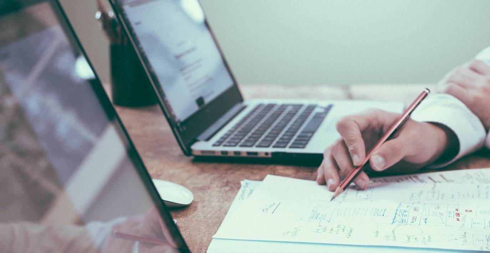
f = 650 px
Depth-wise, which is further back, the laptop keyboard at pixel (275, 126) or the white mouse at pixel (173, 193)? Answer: The laptop keyboard
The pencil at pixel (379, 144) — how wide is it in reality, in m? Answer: 0.008 m
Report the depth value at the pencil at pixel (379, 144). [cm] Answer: 79.5 cm
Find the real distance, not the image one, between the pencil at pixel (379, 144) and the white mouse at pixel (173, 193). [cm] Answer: 25.6 cm
